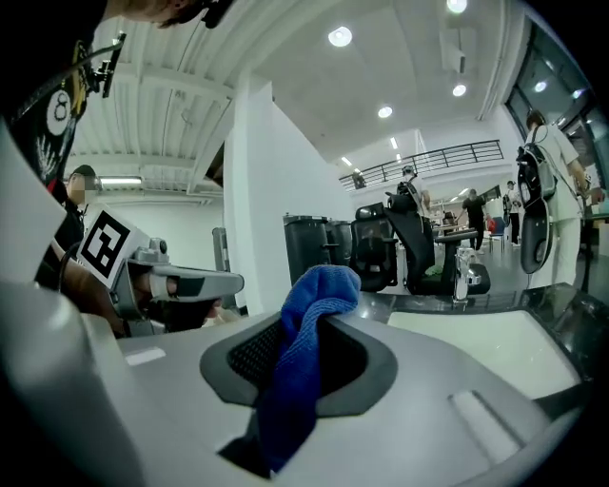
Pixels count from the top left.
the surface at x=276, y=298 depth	0.82 metres
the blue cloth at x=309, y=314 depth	0.08 metres
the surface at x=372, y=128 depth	4.70 metres
